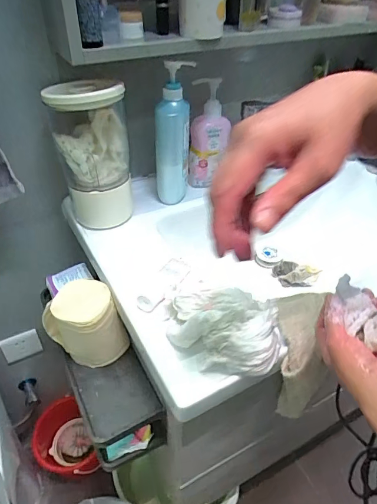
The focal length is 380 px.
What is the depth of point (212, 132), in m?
0.746
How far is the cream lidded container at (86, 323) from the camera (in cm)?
62.2
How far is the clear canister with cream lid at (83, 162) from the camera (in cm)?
67.6
